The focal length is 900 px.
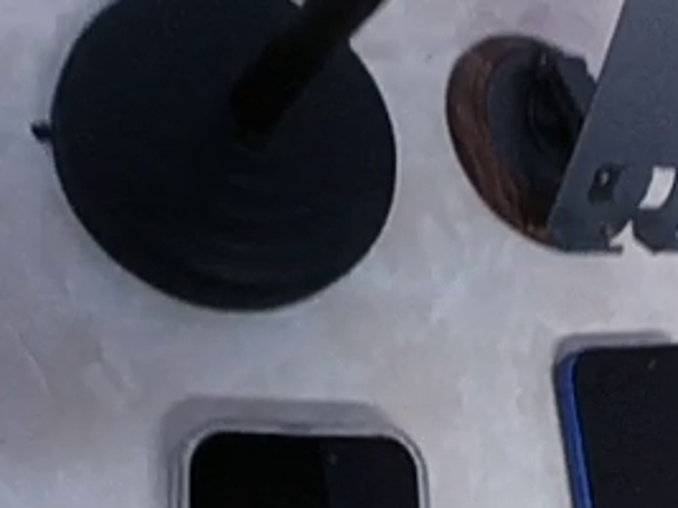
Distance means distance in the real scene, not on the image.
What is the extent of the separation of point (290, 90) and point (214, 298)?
64mm

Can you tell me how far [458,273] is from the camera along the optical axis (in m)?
0.31

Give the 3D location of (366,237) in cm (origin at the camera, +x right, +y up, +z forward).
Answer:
(0.9, 0.5, 28.2)

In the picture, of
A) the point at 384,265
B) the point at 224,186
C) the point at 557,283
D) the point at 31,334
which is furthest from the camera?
the point at 557,283

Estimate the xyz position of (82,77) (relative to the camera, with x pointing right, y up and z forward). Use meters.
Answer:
(-0.077, 0.052, 0.258)

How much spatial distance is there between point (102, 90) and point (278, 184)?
0.197 ft

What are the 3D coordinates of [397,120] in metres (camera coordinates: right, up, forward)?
(0.021, 0.048, 0.320)

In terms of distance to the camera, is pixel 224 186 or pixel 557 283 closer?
pixel 224 186

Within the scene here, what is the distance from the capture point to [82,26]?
27.4 cm

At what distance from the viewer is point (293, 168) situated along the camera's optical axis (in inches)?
10.85

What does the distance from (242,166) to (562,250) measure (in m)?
0.13

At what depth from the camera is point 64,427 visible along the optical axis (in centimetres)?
23.0

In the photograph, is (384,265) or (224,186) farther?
(384,265)

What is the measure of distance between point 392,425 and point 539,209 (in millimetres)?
101

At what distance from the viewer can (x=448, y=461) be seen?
0.28 metres

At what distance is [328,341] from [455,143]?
9.7 cm

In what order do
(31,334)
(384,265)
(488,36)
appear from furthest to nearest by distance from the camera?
(488,36) > (384,265) > (31,334)

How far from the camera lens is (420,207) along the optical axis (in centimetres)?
31.1

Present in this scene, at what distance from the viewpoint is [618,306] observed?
34.0 cm

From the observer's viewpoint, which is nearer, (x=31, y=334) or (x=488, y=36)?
(x=31, y=334)

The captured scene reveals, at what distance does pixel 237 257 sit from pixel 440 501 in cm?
9.9

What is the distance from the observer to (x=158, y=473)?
9.34 inches

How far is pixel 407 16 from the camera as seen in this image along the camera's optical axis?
0.34 metres
